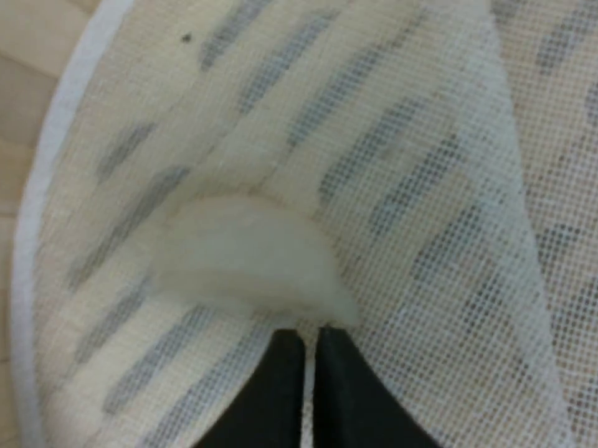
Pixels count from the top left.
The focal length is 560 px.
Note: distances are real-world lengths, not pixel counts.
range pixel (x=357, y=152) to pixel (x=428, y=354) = 4.5cm
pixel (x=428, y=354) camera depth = 11.3cm
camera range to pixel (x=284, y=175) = 12.8cm
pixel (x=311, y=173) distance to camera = 12.6cm
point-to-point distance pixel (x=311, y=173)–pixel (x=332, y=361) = 4.5cm
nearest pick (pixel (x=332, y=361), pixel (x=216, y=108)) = pixel (x=332, y=361)
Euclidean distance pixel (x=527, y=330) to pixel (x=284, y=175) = 6.0cm
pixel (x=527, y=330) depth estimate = 10.8cm
